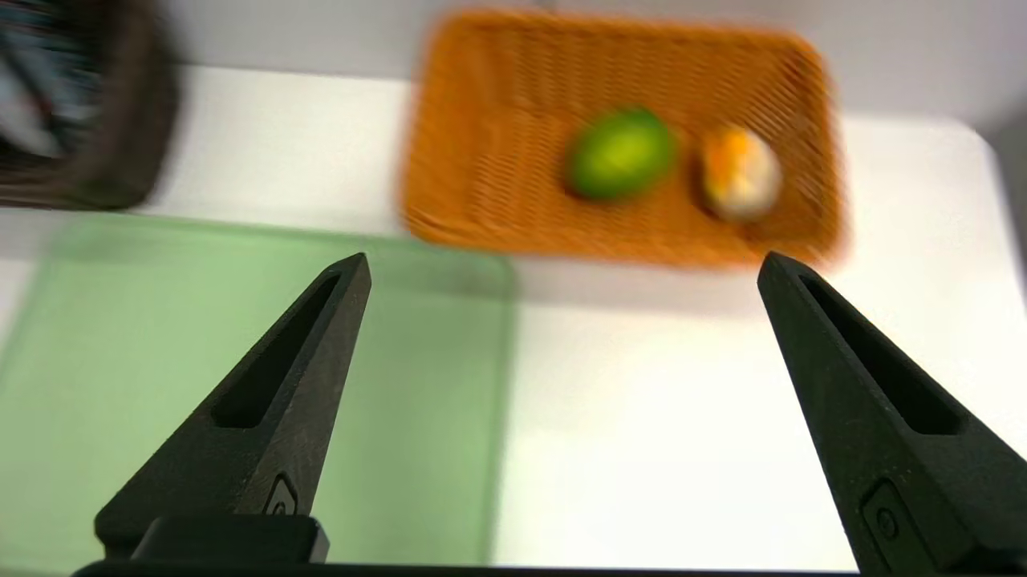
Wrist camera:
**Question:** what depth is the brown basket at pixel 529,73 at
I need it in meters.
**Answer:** Approximately 0.426 meters.

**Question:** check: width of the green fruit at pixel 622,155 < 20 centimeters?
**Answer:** Yes.

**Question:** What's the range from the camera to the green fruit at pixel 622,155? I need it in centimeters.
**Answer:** Approximately 37.4 centimeters.

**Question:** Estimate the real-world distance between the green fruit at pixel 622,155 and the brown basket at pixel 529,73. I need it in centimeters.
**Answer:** Approximately 11.6 centimeters.

